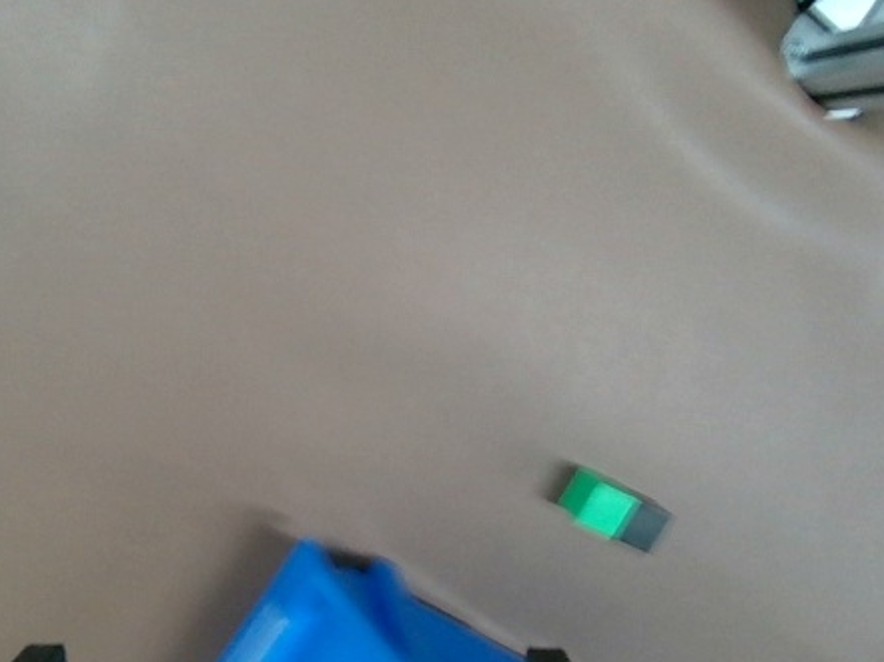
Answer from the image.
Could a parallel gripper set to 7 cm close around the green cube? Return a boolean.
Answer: True
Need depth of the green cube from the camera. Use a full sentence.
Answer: Looking through the camera, the green cube is about 57.9 cm away.
